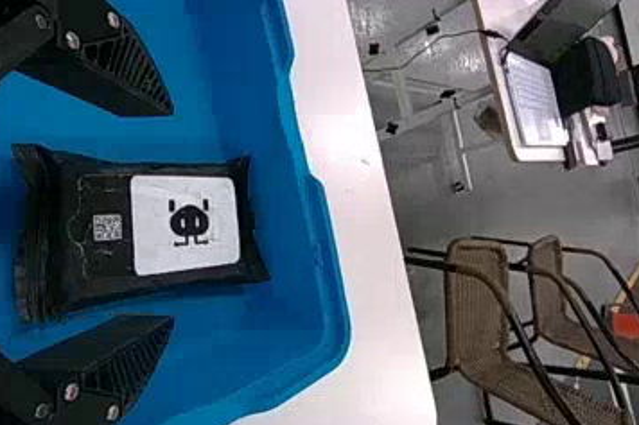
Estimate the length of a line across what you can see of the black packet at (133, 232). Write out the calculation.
Actual span ≈ 13.2 cm
Edge pixels: (21, 234), (251, 230)
Apparent span = √((251 − 21)² + (234 − 230)²) = 230 px
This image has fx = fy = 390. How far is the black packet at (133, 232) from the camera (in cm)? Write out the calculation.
Depth = focal length × actual span ÷ apparent span = 390 × 13.2 ÷ 230 = 22.4 cm
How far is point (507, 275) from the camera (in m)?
1.420
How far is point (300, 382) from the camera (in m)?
0.219
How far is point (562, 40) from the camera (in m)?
1.058
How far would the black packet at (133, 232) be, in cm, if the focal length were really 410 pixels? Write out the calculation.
Depth = focal length × actual span ÷ apparent span = 410 × 13.2 ÷ 230 = 23.5 cm
